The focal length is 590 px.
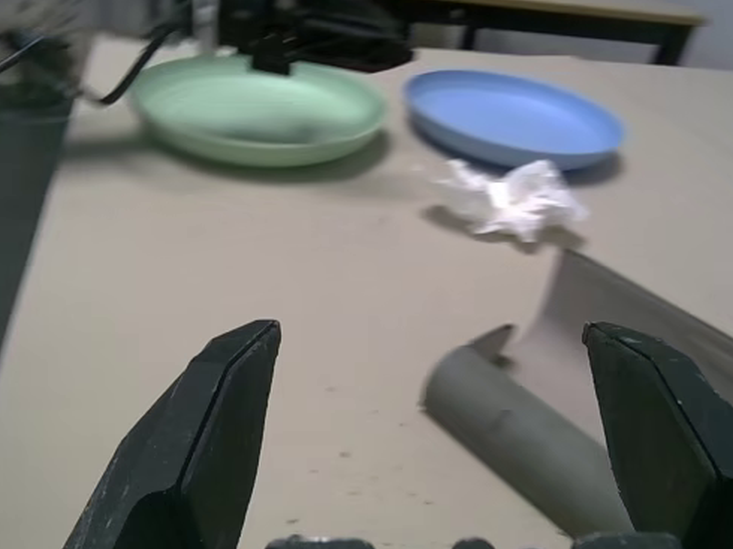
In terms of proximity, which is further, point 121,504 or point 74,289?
point 74,289

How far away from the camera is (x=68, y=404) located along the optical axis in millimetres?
206

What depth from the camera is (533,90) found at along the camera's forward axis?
569 millimetres

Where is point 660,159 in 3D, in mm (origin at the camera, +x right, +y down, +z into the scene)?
(260, -102, 520)

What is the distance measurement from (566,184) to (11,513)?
0.39m

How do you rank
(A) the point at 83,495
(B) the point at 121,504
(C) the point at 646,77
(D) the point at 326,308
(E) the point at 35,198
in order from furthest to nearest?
(E) the point at 35,198 > (C) the point at 646,77 > (D) the point at 326,308 > (A) the point at 83,495 > (B) the point at 121,504

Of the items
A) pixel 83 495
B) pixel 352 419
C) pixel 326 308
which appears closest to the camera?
pixel 83 495

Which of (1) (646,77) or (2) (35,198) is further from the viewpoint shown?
(2) (35,198)

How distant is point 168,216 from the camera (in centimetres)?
31.7

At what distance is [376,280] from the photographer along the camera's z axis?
30.1 centimetres

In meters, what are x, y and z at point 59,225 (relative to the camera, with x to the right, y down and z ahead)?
(-0.152, -0.024, 0.292)

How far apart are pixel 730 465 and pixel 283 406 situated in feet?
0.55

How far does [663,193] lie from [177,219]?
0.36 m

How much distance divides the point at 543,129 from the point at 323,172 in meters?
0.23

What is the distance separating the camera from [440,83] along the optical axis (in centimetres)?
55.5

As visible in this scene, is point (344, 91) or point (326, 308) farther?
point (344, 91)

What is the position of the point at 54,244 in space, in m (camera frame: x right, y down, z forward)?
(-0.147, -0.014, 0.279)

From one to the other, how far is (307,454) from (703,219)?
36.3 cm

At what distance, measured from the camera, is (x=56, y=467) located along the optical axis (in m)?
0.19

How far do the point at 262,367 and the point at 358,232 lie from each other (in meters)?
0.23

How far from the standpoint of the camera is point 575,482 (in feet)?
0.64

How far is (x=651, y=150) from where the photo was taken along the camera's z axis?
536 millimetres

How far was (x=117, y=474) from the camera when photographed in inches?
3.08
